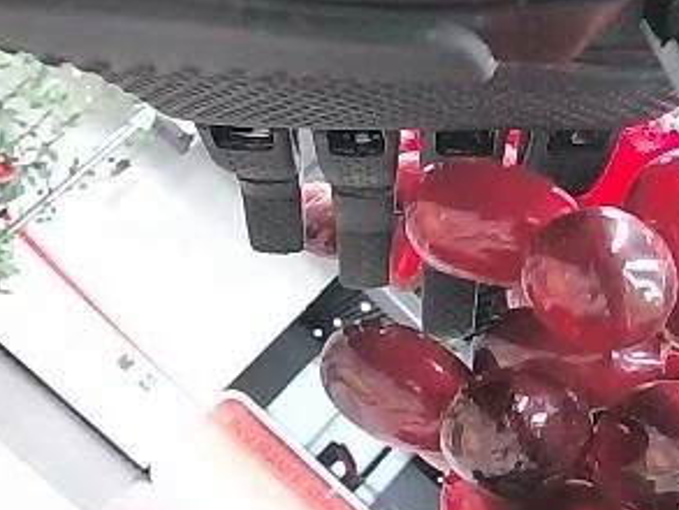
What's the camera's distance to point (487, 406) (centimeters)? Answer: That's 9.9 cm.
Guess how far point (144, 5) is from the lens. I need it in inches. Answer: About 2.3 in.
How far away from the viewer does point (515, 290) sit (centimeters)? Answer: Maybe 12.1 cm.
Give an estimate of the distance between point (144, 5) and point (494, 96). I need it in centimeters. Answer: Approximately 4.1 cm.
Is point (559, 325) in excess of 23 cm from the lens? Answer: No
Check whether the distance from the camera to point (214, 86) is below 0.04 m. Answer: No
